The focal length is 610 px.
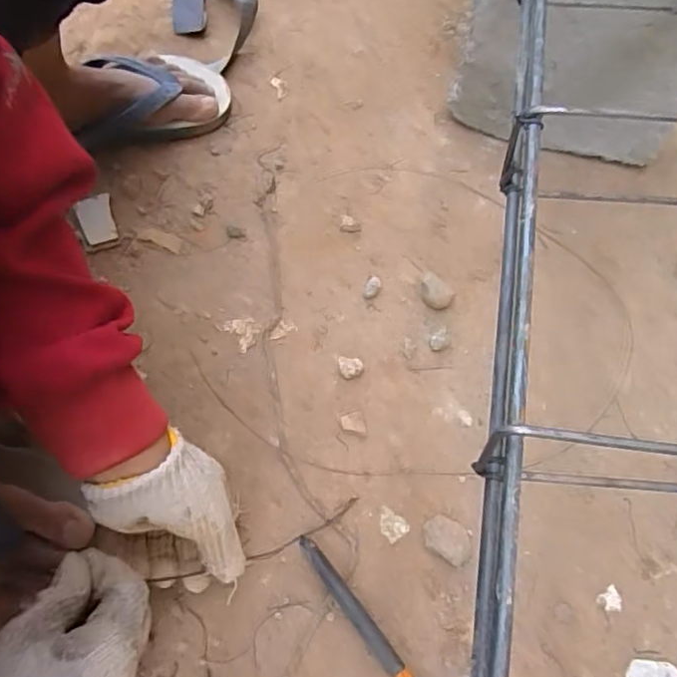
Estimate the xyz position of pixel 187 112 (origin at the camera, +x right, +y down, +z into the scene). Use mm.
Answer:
(-158, -238, 634)

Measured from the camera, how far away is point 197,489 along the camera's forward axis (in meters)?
0.384

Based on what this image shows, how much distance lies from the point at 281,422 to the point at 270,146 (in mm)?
313

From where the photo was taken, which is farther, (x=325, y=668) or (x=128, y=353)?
(x=325, y=668)

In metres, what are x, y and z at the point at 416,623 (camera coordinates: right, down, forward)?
(0.059, 0.216, 0.469)

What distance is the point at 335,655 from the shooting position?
1.486ft

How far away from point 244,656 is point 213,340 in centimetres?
25.9

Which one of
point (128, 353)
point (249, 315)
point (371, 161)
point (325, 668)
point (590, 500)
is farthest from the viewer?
point (371, 161)

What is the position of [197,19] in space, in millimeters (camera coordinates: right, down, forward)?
(-171, -389, 732)

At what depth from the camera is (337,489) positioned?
505mm

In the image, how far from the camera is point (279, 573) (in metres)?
0.477

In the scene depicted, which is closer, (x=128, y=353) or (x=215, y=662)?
(x=128, y=353)

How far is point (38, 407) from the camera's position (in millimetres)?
326

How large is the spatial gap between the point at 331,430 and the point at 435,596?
0.500ft

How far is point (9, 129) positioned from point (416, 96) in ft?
1.606

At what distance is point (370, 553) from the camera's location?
1.593 feet

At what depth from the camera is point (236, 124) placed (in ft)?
2.206

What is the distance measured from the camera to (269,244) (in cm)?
60.3

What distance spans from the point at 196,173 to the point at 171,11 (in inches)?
9.98

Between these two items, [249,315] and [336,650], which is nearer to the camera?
[336,650]

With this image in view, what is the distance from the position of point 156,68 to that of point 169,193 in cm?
14.1

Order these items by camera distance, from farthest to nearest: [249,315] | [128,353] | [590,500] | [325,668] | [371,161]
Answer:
[371,161]
[249,315]
[590,500]
[325,668]
[128,353]

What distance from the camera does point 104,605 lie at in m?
0.364
